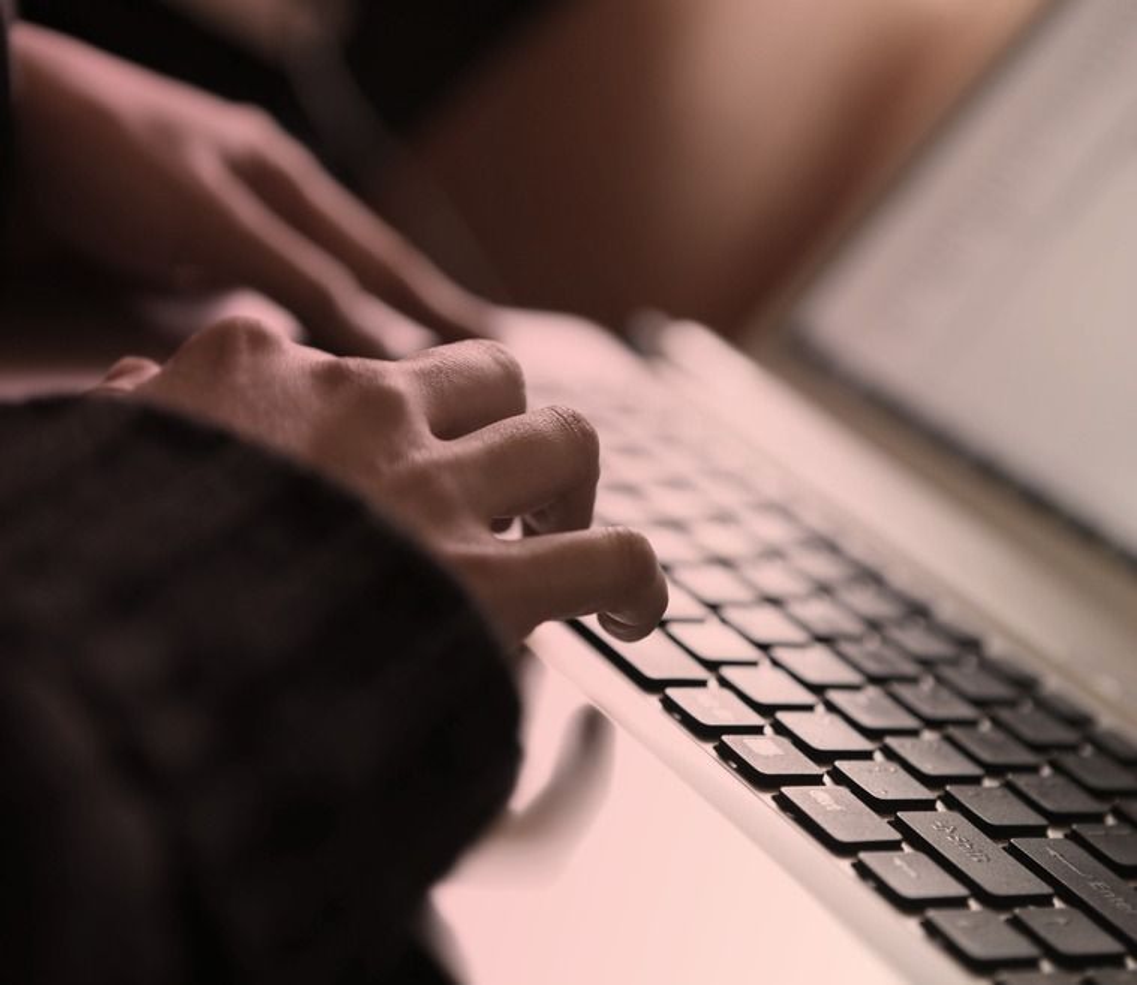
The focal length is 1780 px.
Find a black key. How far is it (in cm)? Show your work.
Position in the image: (974, 858)
Edge pixels: (902, 812), (1043, 901)
Apparent size = sqrt((1043 - 902)^2 + (901 - 812)^2) = 167 px
Physical size: about 3.0 cm
Depth = focal length * physical size / apparent size = 1780 * 3.0 / 167 = 32.0 cm
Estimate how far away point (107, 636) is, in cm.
25.0
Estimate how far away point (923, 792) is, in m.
0.335
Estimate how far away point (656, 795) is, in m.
0.304
